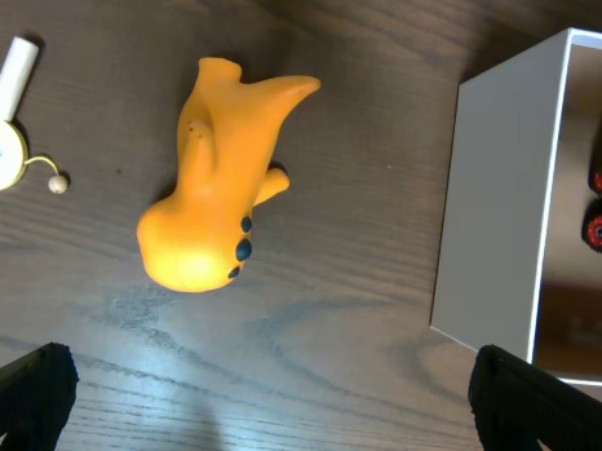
| finger-to-eye at <244, 246> gap | 0.148 m. |
| the orange animal toy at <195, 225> distance along gripper axis | 0.137 m. |
| the orange animal toy left/right of gripper | Left. |
